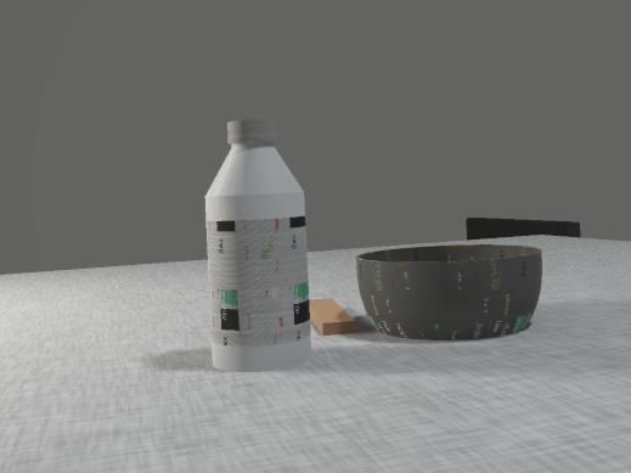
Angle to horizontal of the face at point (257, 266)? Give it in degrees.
90
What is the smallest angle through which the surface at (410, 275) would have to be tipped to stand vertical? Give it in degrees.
2
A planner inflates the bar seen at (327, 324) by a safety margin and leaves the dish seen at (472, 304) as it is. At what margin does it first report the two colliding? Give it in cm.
1
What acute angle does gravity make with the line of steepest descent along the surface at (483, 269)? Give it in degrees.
1
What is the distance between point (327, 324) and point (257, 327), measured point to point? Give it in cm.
11
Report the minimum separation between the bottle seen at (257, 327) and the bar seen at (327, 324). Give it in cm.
5
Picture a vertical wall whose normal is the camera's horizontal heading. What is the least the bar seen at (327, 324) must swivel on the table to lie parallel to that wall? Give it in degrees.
83
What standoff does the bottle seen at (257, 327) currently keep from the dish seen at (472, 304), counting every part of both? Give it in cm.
6
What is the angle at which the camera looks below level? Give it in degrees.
3
